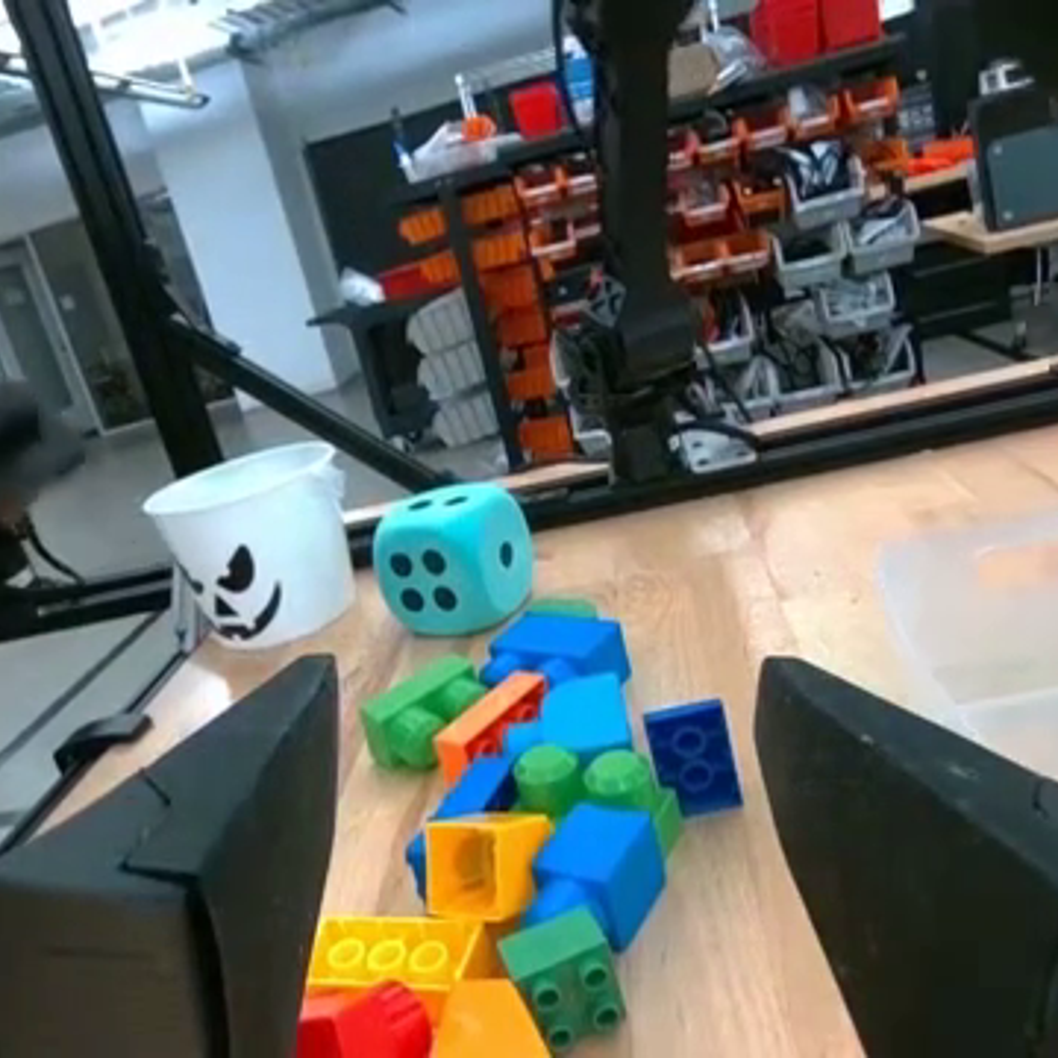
The green block at (556, 956) is at a depth of 30 centimetres.
As far as I can tell, the die at (451, 553) is 60 centimetres from the camera.
The die at (451, 553) has a width of 11 centimetres.
